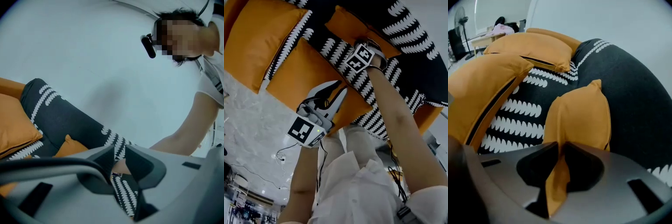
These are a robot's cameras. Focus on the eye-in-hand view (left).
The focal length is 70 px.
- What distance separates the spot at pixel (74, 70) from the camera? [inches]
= 17.5
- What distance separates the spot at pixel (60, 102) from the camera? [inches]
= 16.0
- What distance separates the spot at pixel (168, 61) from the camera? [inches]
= 19.3
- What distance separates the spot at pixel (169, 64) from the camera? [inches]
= 19.4
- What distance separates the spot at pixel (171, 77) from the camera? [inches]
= 19.8
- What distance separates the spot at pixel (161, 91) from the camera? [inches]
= 19.9
